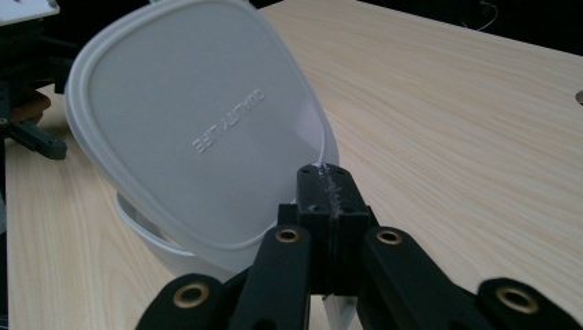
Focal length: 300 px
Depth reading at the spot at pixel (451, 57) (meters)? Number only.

0.390

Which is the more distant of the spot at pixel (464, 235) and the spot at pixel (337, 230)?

spot at pixel (464, 235)

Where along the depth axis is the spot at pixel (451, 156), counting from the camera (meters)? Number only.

0.267

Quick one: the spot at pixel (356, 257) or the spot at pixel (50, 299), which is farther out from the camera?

spot at pixel (50, 299)

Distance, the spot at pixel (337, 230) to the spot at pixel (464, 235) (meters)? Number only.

0.177

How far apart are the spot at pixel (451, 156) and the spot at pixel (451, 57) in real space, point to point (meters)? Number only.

0.194

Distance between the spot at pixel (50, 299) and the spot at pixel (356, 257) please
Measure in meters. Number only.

0.242

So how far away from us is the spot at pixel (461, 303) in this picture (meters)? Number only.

0.051

